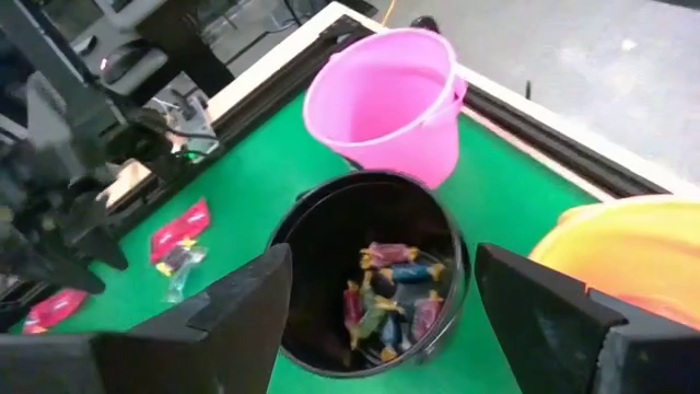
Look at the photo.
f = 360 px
| the pink bucket at (x=382, y=104) → the black bucket at (x=301, y=236) length (metres) | 0.196 |
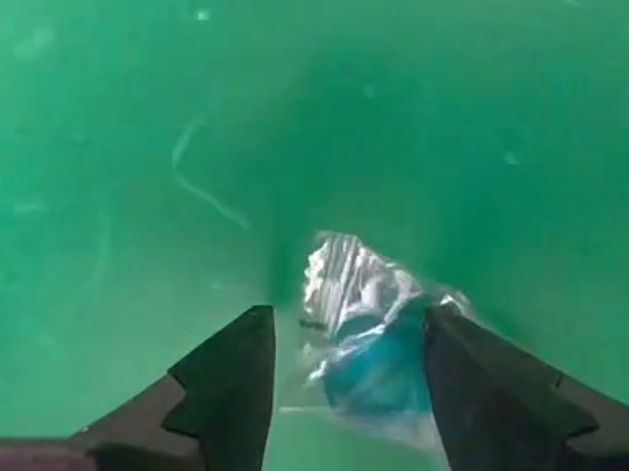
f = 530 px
| the spot at pixel (x=169, y=123) → the spot at pixel (x=40, y=279) length (metres) | 0.050 |
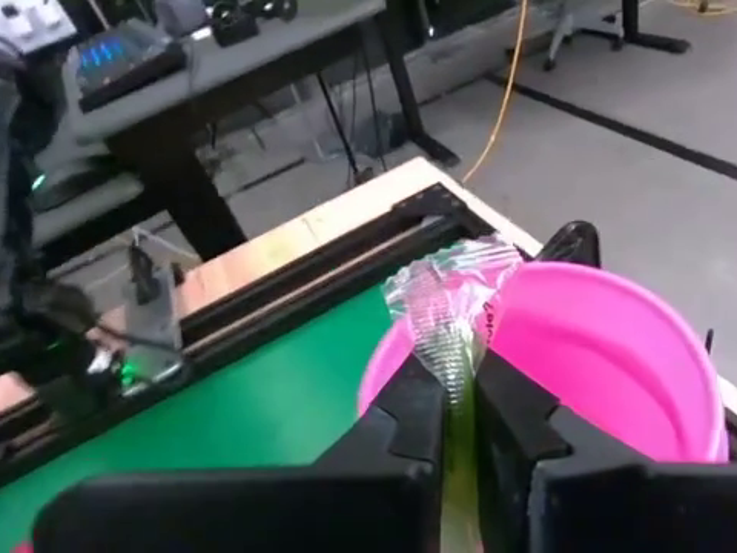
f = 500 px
| the pink bucket at (x=610, y=346) → the spot at pixel (x=728, y=407) length (metres) | 0.088 |
